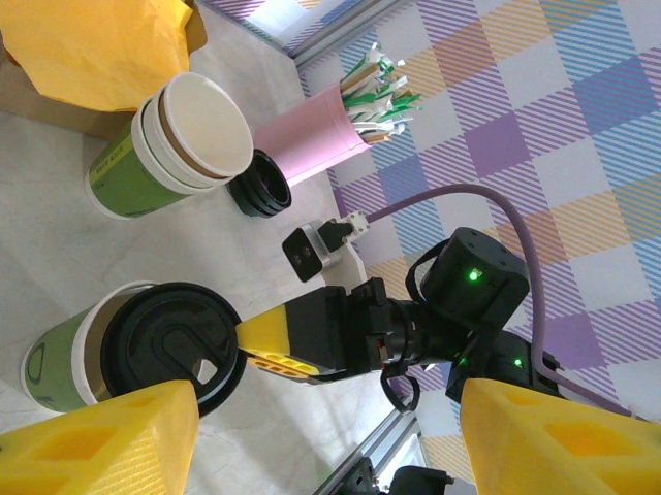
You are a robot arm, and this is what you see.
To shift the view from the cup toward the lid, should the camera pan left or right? right
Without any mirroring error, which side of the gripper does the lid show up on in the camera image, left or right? left
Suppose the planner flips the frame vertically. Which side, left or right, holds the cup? left
